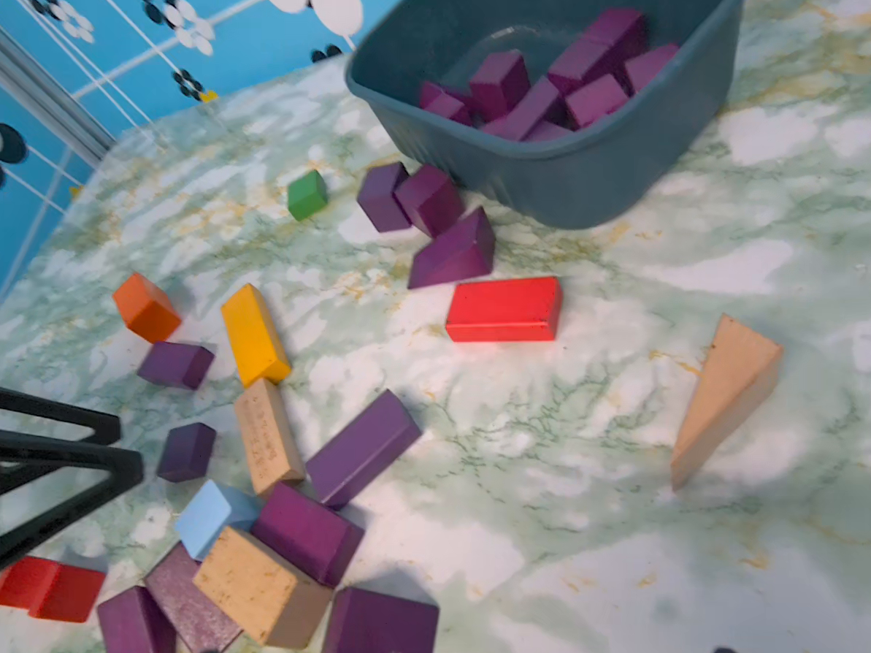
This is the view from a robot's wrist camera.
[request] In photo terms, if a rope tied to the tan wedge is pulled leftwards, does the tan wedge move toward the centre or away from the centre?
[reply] Toward the centre.
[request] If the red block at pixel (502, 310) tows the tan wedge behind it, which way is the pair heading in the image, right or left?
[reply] Left.
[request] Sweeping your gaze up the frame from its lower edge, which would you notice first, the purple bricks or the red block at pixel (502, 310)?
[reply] The purple bricks.
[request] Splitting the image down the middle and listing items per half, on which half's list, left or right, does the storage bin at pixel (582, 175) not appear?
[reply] Left.
